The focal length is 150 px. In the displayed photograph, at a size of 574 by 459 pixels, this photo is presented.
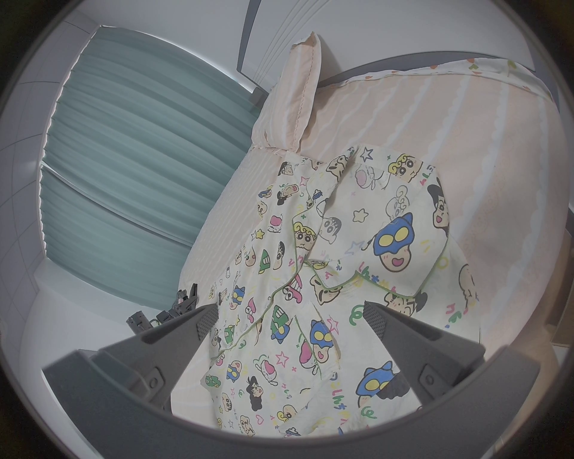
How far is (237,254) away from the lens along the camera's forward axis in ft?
1.403

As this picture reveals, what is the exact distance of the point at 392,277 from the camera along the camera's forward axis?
126mm

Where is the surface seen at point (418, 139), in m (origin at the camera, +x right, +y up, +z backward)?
(0.195, 0.135, -0.167)

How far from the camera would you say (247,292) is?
319 mm

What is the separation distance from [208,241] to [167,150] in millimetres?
1089

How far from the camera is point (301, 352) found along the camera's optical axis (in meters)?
0.173

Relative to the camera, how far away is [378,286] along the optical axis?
0.134 m

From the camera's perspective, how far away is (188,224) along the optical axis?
5.136 ft

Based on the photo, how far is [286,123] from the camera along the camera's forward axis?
0.434m

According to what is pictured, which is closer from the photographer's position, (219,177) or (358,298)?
(358,298)

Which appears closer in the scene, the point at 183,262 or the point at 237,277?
the point at 237,277

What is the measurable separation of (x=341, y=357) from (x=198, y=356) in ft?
1.868

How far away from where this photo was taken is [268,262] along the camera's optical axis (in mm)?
301

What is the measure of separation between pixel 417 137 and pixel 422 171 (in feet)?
0.314

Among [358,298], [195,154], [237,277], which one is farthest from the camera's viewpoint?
[195,154]

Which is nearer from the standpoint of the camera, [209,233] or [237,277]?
[237,277]

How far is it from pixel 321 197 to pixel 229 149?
1.502 meters

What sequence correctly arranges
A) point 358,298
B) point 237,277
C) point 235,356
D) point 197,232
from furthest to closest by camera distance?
point 197,232 → point 237,277 → point 235,356 → point 358,298

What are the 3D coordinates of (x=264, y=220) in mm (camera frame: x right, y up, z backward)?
(-52, 23, -362)

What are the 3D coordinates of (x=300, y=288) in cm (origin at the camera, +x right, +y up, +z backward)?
(2.1, -8.6, -22.0)

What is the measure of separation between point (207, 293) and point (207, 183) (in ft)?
4.161

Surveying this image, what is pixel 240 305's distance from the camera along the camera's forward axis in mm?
319

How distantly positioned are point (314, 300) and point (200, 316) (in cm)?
15.3
